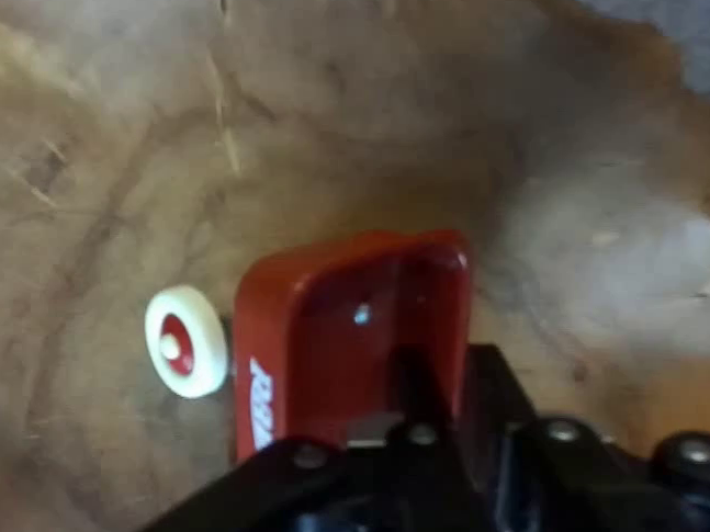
**Question:** Find the distance between the pale wheel at pixel <186, 341> and the camera. Use mm. Leave out the unit.
**Answer:** 174

**Question:** The spot at <678, 210> or the spot at <385, 470>: which one is nearer the camera?
**Answer:** spot at <385, 470>

**Question:** What's the range from the camera to the spot at <128, 522> in mm? Leave out the unit.
**Answer:** 184

**Question:** Give the depth of the spot at <705, 255> relative to the camera. Use mm. Leave out the unit.
**Answer:** 170

**Question:** How far do you reckon the spot at <678, 210> is from the pale wheel at pixel <186, 341> in mm? Leave out the unit.
**Answer:** 105

**Question:** How far off is the spot at <9, 284> from whoever took this picture in mm? Leave out the unit.
**Answer:** 170

